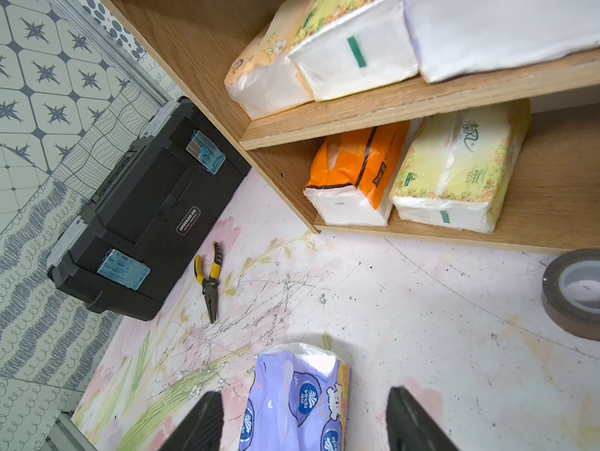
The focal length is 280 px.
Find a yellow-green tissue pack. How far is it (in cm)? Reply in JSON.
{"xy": [454, 174], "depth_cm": 25.6}
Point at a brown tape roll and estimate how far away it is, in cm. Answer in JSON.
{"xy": [593, 321], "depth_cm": 18.8}
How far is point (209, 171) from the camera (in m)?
0.573
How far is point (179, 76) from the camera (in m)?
0.251
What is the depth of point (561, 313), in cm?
20.0
